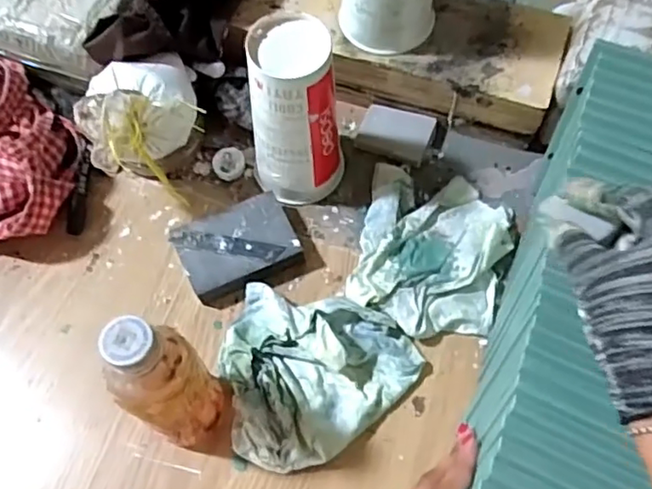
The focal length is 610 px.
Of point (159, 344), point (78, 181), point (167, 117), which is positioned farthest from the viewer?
point (78, 181)

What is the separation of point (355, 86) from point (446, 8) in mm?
112

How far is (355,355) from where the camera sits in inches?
18.98

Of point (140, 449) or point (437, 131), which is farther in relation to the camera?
point (437, 131)

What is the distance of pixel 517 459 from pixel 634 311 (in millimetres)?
107

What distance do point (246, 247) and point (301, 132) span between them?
11.4 centimetres

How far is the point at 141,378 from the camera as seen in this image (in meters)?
0.348

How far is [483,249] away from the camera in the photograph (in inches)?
20.64

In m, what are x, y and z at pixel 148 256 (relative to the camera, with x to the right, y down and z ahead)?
(-0.160, 0.011, 0.555)

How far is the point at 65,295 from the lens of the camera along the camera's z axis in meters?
0.541

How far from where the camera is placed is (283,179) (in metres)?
0.547

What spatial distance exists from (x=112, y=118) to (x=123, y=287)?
0.488 feet

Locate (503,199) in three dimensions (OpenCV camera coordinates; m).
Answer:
(0.168, -0.043, 0.574)

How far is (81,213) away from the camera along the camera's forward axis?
56.9 centimetres

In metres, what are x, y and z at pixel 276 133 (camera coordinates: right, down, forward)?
(-0.040, -0.089, 0.492)

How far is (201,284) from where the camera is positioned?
0.515 metres

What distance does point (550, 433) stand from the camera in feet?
1.144

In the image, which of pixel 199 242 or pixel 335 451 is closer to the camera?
pixel 335 451

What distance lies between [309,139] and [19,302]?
0.290 meters

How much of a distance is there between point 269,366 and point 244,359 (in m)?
0.020

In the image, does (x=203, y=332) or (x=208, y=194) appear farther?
(x=208, y=194)

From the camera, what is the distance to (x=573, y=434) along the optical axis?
1.143ft

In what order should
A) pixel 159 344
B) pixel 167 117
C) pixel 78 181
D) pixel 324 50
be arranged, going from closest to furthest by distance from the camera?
1. pixel 159 344
2. pixel 324 50
3. pixel 167 117
4. pixel 78 181
